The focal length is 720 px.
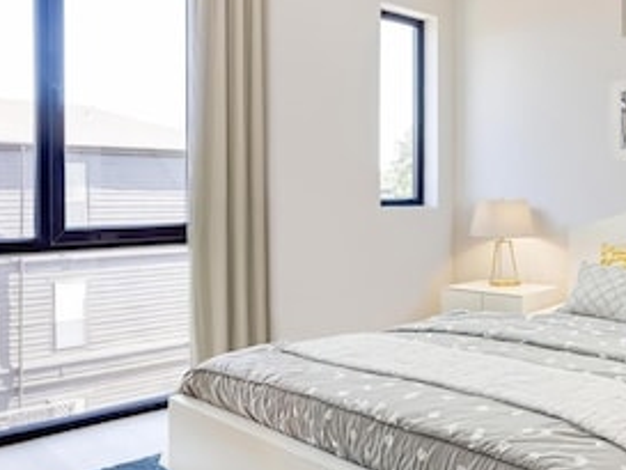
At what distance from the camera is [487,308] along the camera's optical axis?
13.9 ft

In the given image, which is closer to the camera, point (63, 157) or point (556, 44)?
point (63, 157)

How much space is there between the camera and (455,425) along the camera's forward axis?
1.83 metres

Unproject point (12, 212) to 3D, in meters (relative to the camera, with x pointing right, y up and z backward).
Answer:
(-1.40, 0.11, -3.29)

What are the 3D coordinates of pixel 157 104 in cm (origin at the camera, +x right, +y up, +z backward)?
(-83, 70, -376)

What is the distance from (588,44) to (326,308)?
7.20 ft

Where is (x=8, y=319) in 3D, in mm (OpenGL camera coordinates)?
(-1514, -418, -3513)

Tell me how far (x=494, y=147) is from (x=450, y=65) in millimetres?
678

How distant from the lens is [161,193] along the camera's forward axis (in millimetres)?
3788

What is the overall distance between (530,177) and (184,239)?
7.35 feet

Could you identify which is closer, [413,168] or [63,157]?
[63,157]

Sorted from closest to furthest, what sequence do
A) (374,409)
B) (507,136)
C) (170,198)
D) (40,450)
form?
1. (374,409)
2. (40,450)
3. (170,198)
4. (507,136)

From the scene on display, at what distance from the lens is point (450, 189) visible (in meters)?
5.00

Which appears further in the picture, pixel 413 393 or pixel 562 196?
pixel 562 196

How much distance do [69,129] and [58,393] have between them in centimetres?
138

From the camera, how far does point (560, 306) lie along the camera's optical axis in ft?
13.0

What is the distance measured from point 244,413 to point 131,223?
157cm

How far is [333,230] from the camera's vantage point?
14.0 feet

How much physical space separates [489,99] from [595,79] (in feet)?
2.37

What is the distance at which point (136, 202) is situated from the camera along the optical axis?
12.1ft

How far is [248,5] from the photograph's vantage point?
372 cm

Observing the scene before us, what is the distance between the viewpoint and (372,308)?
4.52 meters

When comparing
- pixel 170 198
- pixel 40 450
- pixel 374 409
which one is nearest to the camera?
pixel 374 409
